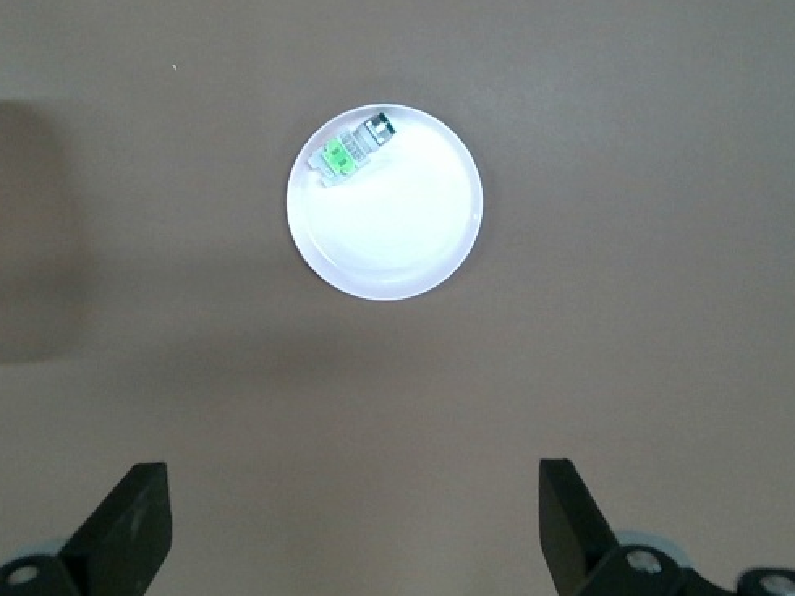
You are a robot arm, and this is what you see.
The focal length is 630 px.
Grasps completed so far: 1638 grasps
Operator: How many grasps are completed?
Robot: So far, 1638 grasps have been completed.
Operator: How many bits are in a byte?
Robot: Eight bits
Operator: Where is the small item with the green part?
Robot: On the round plate
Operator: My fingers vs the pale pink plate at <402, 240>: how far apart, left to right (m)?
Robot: Right: 0.02 metres
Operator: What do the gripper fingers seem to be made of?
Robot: They seem to be made of a hard black material, such as plastic or coated metal.
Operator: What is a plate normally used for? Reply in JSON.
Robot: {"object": "plate", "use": "holding or serving food"}
